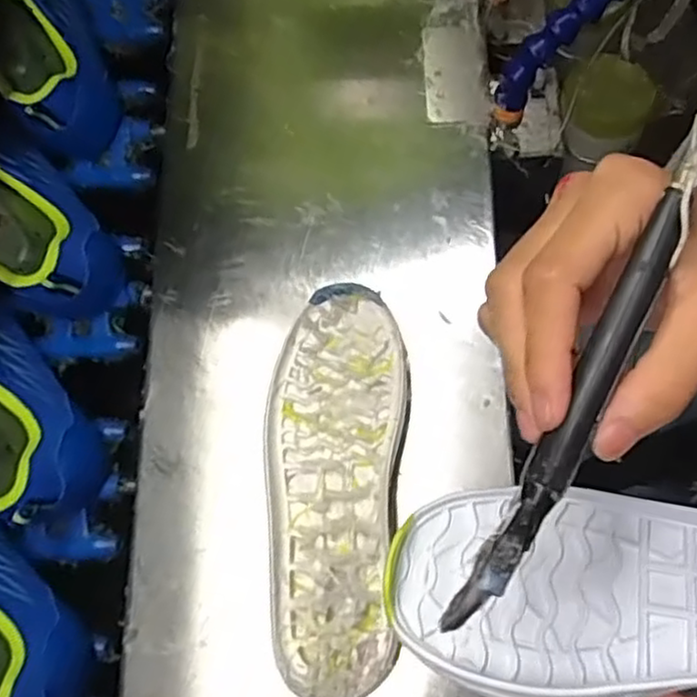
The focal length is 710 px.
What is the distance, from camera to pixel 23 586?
479 millimetres

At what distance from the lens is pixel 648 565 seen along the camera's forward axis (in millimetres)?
314

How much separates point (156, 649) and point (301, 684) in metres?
0.097

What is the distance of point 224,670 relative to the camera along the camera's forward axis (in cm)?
45.2

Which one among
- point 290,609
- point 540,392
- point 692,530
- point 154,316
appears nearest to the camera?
point 540,392

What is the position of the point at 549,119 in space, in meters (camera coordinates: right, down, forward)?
(0.170, -0.194, 0.567)

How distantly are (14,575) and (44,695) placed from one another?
73 mm

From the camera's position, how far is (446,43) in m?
0.518

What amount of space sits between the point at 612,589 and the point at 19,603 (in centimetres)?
35.2

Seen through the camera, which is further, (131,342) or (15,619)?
(131,342)

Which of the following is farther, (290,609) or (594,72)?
(594,72)

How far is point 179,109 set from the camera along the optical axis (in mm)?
553

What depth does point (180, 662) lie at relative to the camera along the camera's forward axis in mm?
455

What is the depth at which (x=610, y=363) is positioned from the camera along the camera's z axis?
21.1cm

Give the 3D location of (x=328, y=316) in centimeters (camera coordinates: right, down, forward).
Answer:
(-1.1, -2.3, 47.9)

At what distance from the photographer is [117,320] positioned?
563 millimetres

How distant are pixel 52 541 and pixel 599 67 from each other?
54.0cm

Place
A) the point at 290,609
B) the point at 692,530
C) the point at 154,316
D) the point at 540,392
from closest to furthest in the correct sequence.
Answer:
1. the point at 540,392
2. the point at 692,530
3. the point at 290,609
4. the point at 154,316

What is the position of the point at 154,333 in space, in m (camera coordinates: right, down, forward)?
(-0.130, -0.013, 0.514)

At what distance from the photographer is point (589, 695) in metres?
0.284

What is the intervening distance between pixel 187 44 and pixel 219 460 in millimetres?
330

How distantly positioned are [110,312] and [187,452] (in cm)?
13.9

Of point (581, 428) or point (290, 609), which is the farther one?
point (290, 609)
